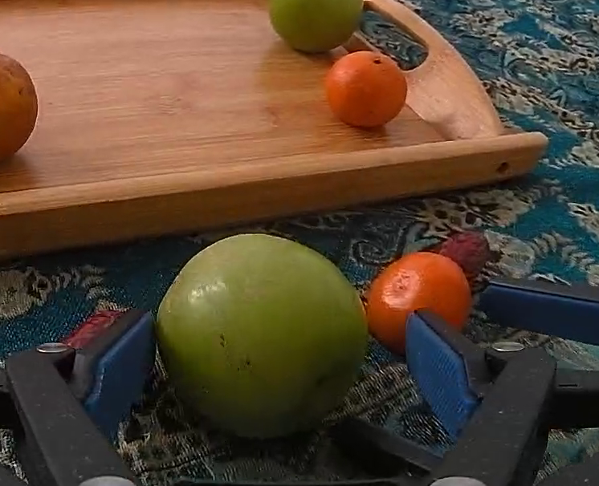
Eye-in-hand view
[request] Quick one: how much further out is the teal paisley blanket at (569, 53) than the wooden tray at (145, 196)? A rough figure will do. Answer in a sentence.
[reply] The gap is 27 centimetres.
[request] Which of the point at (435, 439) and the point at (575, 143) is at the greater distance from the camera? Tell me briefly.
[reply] The point at (575, 143), I'd say.
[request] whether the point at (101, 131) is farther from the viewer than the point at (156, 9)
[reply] No
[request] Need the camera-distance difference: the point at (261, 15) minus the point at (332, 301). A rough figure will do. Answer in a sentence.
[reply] It's 23 centimetres farther away.
